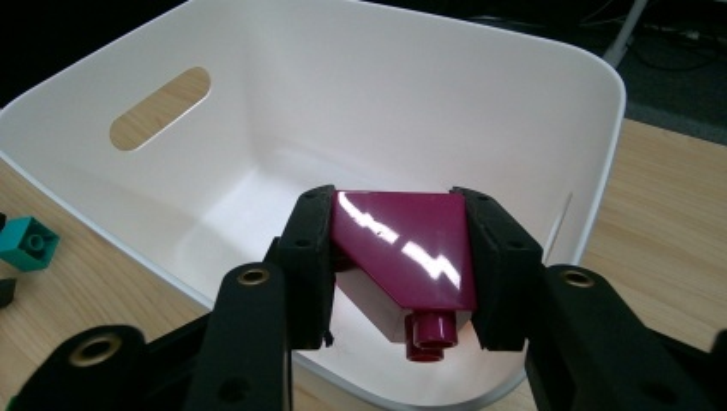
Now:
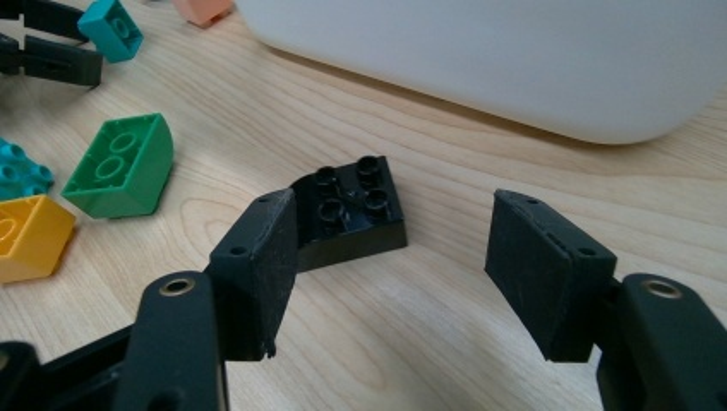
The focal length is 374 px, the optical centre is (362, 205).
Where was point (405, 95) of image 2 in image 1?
hidden
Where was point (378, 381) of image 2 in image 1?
out of view
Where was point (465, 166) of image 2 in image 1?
out of view
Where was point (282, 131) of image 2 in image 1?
hidden
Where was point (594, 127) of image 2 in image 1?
out of view
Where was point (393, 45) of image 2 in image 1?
hidden
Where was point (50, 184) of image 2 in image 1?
out of view
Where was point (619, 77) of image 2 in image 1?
out of view
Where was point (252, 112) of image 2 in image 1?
hidden
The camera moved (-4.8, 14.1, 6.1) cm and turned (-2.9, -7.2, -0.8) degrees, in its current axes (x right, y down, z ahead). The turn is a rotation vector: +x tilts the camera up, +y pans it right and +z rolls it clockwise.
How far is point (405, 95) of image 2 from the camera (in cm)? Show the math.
Same point in image 1: hidden, so can't triangulate
Estimated depth ≈ 19.3 cm
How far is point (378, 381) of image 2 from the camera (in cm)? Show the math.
Same point in image 1: out of view, so can't triangulate
Estimated depth ≈ 11.6 cm
